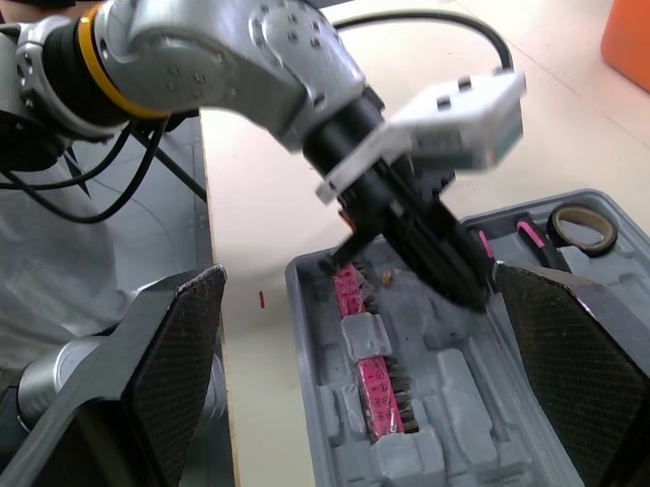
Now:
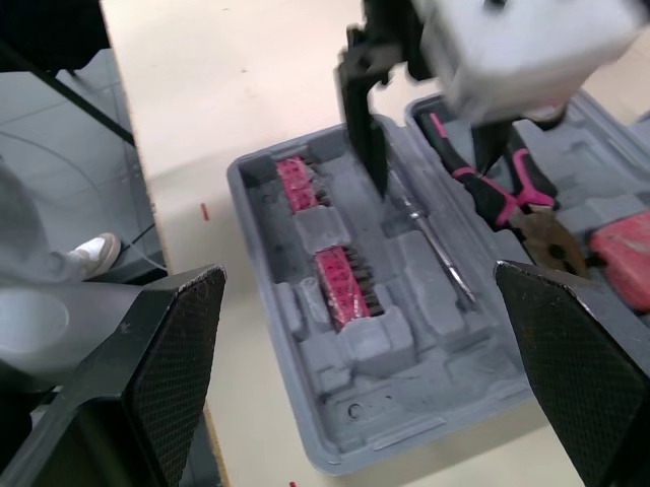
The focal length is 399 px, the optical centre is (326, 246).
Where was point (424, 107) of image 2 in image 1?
[472, 224]
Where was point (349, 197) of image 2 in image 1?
[395, 304]
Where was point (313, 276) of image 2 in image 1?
[354, 382]
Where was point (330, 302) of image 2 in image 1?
[367, 412]
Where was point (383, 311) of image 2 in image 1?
[417, 429]
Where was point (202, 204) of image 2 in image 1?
[260, 292]
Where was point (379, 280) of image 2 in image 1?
[416, 395]
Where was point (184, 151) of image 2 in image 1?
[250, 239]
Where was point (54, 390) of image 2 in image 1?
hidden
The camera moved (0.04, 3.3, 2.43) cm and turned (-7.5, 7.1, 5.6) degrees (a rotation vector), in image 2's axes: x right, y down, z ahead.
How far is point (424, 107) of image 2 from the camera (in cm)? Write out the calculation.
In image 1: (472, 224)
Lens distortion: small
Without the rotation = (472, 224) rotated by (7.5, -7.1, -5.6) degrees = (415, 161)
Parallax in y = 161 - 107 = 54 px
Pixels from centre = 161 - 246 = -85 px
Depth = (focal length * move down - pixels from centre * move ahead) / parallax = (399 * 3.3 - (-85) * 2.43) / 54 = (1316.7 - (-206.55)) / 54 = 1523.25 / 54 = 28.2 cm
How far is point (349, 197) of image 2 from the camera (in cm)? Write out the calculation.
In image 1: (395, 304)
Lens distortion: small
Without the rotation = (395, 304) rotated by (7.5, -7.1, -5.6) degrees = (347, 247)
Parallax in y = 247 - 197 = 50 px
Pixels from centre = 247 - 246 = 1 px
Depth = (focal length * move down - pixels from centre * move ahead) / parallax = (399 * 3.3 - 1 * 2.43) / 50 = (1316.7 - 2.43) / 50 = 1314.27 / 50 = 26.3 cm
